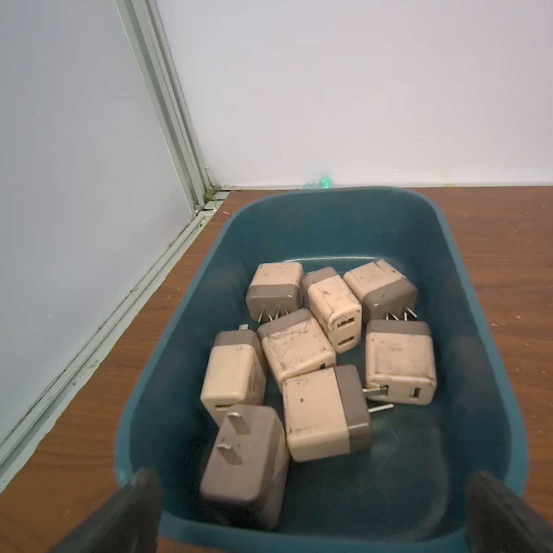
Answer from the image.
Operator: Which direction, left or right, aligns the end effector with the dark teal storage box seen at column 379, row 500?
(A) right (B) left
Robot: (A) right
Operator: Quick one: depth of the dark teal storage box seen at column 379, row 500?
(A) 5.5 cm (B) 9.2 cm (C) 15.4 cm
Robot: (C) 15.4 cm
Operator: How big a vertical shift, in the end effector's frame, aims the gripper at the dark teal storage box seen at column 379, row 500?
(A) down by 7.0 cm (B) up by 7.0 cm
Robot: (A) down by 7.0 cm
